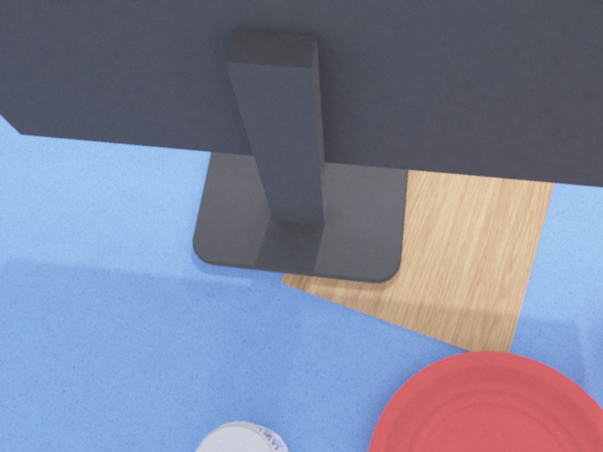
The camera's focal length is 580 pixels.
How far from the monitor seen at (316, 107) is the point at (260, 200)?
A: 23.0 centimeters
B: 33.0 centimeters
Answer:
A
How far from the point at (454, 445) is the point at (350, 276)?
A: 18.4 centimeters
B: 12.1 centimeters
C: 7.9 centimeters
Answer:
A
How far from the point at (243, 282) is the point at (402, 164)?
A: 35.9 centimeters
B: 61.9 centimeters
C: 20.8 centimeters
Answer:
C
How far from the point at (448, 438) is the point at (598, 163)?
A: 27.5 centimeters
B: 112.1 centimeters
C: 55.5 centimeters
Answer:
A
